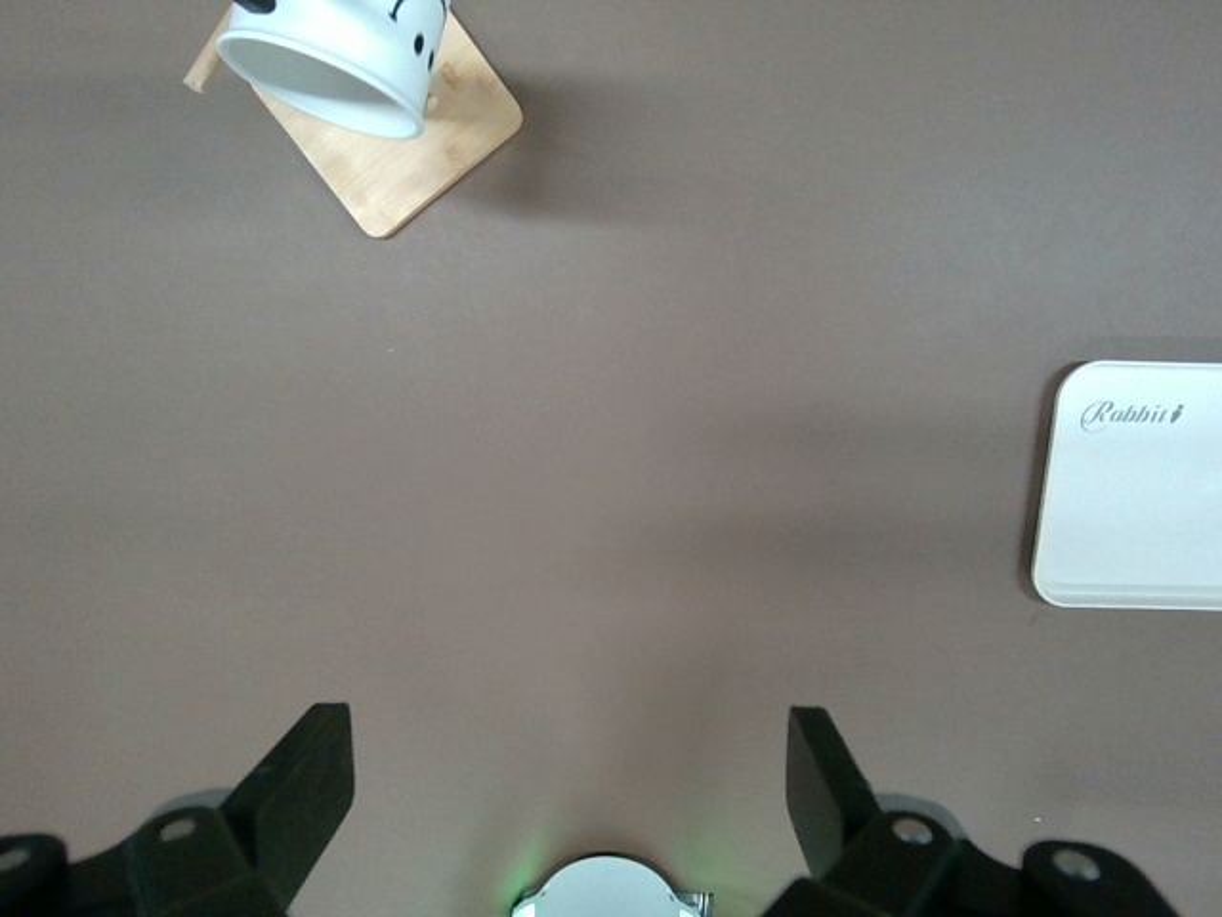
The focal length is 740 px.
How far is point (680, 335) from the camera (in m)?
0.629
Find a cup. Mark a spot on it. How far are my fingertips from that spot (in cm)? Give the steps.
Where the fingertips would meet: pixel (570, 746), depth ≈ 16.4 cm
Cup: pixel (350, 62), depth ≈ 31.8 cm
Forward = object depth - fingertip depth = 31.8 - 16.4 = 15.4 cm
Right of the fingertips ≈ -10.5 cm
Down from the fingertips ≈ -23.7 cm
Straight-line distance = √(forward² + right² + down²) = √(15.4² + (-10.5)² + (-23.7)²) = 30.2 cm
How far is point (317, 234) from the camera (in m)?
0.613
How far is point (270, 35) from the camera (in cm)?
30.8
